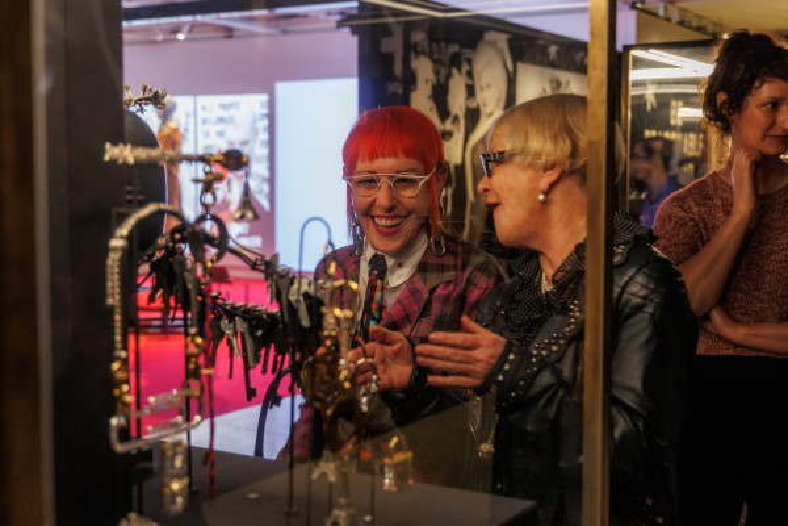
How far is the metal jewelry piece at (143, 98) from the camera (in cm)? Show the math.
Edge pixels: (123, 97), (168, 97)
Actual size ≈ 5.4 cm
Size in the image = 168 - 123 = 45 px
Focal length ≈ 900 px
Depth = focal length × actual size / size in the image = 900 × 5.4 / 45 = 108.0 cm
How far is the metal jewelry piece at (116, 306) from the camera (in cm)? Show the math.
Edge pixels: (150, 203), (156, 442)
Actual size ≈ 27.1 cm
Size in the image = √((156 - 150)² + (442 - 203)²) = 239 px
Depth = focal length × actual size / size in the image = 900 × 27.1 / 239 = 102.1 cm
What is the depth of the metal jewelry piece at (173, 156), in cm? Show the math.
Edge pixels: (103, 154), (249, 161)
Actual size ≈ 16.7 cm
Size in the image = √((249 - 103)² + (161 - 154)²) = 146 px
Depth = focal length × actual size / size in the image = 900 × 16.7 / 146 = 102.9 cm
